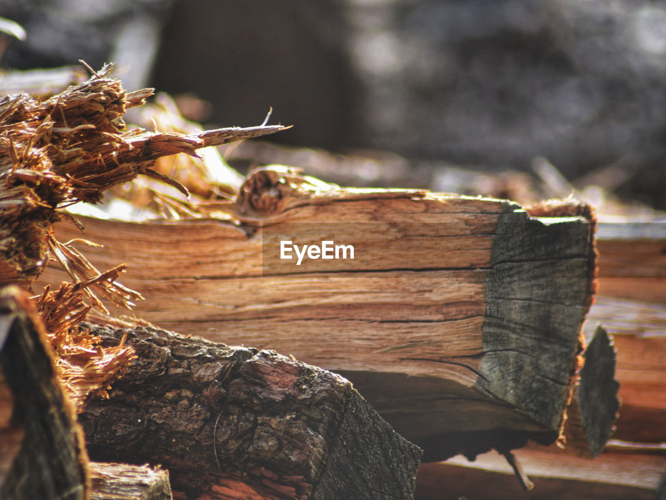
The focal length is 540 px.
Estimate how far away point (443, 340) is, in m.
0.299
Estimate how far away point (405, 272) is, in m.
0.302
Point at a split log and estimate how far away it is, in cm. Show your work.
Pixel: (384, 308)
Edge pixels: (58, 229), (579, 342)
Size in pixels = sqrt((579 - 58)^2 + (342 - 229)^2) = 533 px
True size: about 30.0 cm
Distance from the camera = focal length * true size / size in pixels = 540 * 30.0 / 533 = 30.4 cm
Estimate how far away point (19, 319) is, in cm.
17.3
